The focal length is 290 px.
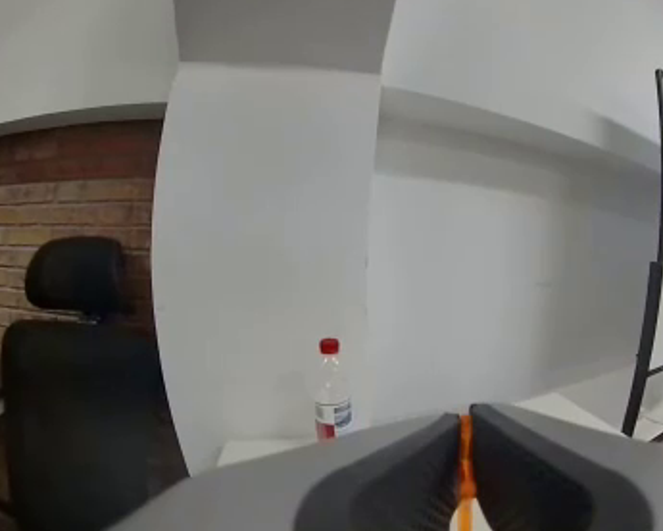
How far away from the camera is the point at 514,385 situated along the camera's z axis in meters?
0.722

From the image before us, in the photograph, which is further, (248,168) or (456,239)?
(456,239)

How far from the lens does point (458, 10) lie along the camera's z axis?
501 millimetres

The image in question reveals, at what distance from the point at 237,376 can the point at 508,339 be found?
0.696 m

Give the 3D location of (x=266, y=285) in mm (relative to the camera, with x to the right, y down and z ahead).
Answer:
(-111, 34, 520)

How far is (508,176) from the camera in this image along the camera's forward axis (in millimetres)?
671

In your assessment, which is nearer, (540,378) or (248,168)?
(248,168)

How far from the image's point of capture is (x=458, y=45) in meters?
0.509

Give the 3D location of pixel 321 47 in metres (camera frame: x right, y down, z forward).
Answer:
(-0.043, -0.376, 0.460)

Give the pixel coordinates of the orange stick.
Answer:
[464,481]

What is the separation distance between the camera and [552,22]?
0.496 meters

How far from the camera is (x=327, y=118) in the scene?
0.496m

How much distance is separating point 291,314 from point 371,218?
301 millimetres

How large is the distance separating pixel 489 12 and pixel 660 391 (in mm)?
1784

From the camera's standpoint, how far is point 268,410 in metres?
0.539

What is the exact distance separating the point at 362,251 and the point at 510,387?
657 mm

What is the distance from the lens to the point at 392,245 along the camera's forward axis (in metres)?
0.688

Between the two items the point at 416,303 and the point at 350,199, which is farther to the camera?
the point at 416,303
